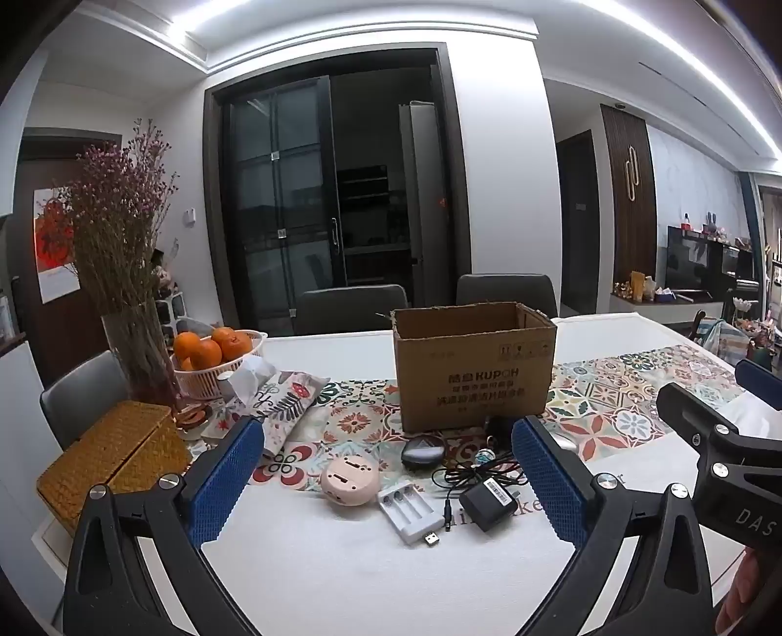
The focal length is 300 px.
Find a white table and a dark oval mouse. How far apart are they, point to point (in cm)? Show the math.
White table: pixel (367, 578), depth ≈ 21.7 cm
Dark oval mouse: pixel (423, 450), depth ≈ 35.9 cm
Gap in the image plane ≈ 10.7 cm
Depth gap = 35.9 - 21.7 = 14.2 cm
Straight-line distance = √(gap in the image plane² + depth gap²) = √(10.7² + 14.2²) = 17.8 cm
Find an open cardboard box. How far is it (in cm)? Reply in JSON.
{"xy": [474, 372], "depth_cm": 39.0}
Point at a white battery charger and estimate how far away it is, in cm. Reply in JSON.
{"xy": [408, 509], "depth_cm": 29.3}
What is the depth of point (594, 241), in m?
2.552
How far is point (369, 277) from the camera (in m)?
3.414
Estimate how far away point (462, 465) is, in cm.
32.4
